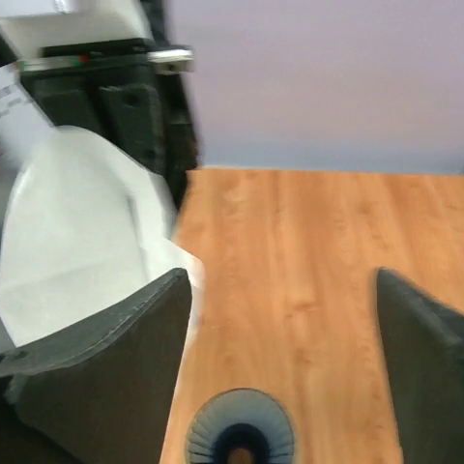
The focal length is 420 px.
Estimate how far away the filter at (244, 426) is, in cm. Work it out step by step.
Actual size ~ 9.3 cm
Endpoints: (190, 426), (290, 426)
Size in pixels = 290 - 190 = 100 px
Distance = focal length * actual size / size in pixels = 420 * 9.3 / 100 = 39.1 cm
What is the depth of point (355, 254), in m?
0.758
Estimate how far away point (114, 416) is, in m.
0.084
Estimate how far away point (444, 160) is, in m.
0.961
